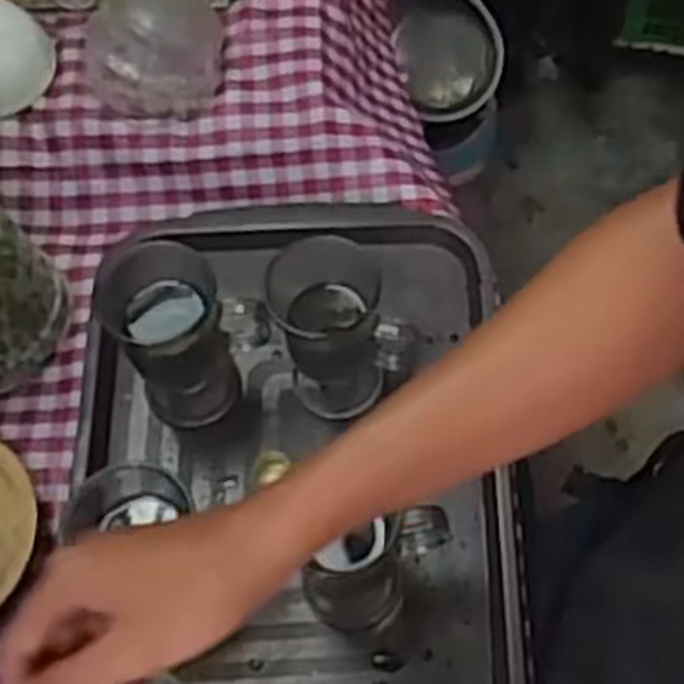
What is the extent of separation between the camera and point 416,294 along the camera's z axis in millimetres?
866

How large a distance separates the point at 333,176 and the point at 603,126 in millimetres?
1099

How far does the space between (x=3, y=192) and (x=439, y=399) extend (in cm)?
57.9

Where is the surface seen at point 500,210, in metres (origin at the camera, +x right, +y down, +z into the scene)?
(0.259, -0.214, 1.763)

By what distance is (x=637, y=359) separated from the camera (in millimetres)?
468

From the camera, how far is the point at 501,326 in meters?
0.471

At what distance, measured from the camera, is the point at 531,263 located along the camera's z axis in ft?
5.605

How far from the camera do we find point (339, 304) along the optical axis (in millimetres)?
764

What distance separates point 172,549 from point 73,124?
543 millimetres

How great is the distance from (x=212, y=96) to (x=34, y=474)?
1.105 feet

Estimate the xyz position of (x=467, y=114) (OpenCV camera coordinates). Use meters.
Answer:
(0.186, -0.335, 1.600)

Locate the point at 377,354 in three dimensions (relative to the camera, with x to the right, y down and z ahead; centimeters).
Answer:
(2.7, 0.8, 77.2)

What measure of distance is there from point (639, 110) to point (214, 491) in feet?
4.168

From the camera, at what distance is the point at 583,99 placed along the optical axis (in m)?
1.871

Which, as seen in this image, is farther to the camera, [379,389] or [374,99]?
[374,99]

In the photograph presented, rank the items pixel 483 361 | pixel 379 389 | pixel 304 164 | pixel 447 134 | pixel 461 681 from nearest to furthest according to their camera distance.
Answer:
1. pixel 483 361
2. pixel 461 681
3. pixel 379 389
4. pixel 304 164
5. pixel 447 134

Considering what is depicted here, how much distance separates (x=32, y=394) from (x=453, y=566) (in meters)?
0.338

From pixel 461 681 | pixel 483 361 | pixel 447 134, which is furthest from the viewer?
pixel 447 134

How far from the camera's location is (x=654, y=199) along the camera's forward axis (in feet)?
1.490

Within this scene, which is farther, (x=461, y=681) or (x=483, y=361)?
(x=461, y=681)

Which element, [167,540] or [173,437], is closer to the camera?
[167,540]

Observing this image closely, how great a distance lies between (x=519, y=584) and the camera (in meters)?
0.759

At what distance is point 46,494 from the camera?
2.697ft
